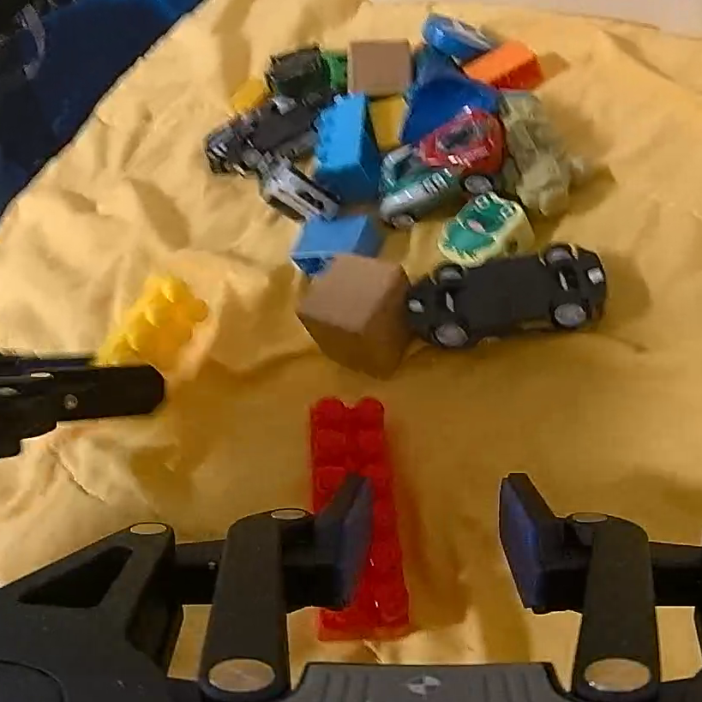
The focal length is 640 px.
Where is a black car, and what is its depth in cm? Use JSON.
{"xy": [458, 307], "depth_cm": 21.0}
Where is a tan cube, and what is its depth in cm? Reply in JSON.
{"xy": [353, 303], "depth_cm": 21.2}
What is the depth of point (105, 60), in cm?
65.0
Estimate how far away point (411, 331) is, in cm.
22.5
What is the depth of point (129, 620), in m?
0.063
